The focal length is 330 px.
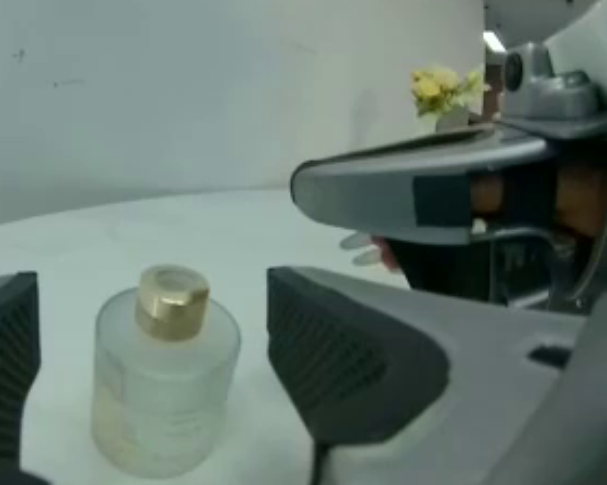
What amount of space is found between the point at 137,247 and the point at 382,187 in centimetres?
30.0

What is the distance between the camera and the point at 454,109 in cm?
72.5

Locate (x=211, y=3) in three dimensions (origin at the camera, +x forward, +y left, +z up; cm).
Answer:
(44.4, 12.8, 40.0)

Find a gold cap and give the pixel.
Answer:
(172,306)

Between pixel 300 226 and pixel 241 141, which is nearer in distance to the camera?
pixel 300 226

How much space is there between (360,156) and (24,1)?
45.0 centimetres

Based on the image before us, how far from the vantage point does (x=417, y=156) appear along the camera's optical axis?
0.127 m

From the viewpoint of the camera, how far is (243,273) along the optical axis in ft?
1.227

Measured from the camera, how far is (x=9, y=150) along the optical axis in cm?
29.8

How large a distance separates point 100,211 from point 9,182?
0.449 ft

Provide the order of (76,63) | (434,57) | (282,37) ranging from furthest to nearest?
(434,57) → (282,37) → (76,63)

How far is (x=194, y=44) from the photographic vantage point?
1.471 ft

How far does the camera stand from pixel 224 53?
0.501 metres

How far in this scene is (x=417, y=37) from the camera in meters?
1.089

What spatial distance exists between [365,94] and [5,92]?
868mm

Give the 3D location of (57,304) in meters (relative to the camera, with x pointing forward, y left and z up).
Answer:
(0.229, 0.191, -0.066)

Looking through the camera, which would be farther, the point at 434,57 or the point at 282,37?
the point at 434,57

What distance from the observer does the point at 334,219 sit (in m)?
0.148
